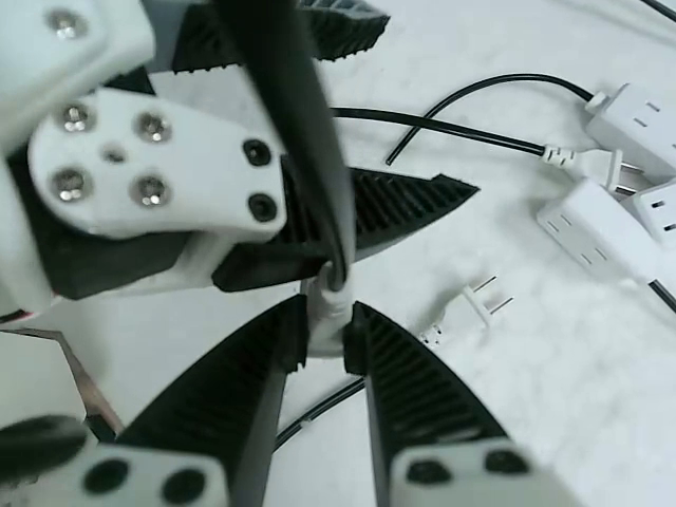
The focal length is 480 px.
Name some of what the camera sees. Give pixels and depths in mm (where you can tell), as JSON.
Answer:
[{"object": "clustered outlet sockets", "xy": [596, 238], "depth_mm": 222}, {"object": "white plug", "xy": [322, 301]}, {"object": "loose plug", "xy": [476, 301], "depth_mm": 235}]

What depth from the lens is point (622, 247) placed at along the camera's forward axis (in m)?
0.220

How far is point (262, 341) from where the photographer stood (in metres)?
0.113

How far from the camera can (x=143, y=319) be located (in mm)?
245

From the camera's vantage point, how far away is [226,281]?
0.324 feet

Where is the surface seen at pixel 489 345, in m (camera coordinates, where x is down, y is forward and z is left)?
(0.048, 0.231, -0.075)

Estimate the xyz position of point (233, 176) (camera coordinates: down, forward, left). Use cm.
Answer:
(-1.2, 7.9, 1.6)

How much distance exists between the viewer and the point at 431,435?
0.278 ft

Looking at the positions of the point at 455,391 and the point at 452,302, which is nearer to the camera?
the point at 455,391

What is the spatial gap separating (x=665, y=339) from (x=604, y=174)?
8.3cm

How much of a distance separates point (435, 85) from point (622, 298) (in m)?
0.151

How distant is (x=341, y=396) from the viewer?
0.226 meters

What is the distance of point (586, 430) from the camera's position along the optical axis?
0.711ft

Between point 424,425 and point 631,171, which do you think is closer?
point 424,425

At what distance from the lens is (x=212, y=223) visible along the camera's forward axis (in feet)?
0.251

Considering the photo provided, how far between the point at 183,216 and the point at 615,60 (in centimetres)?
29.3

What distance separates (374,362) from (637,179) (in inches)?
8.30
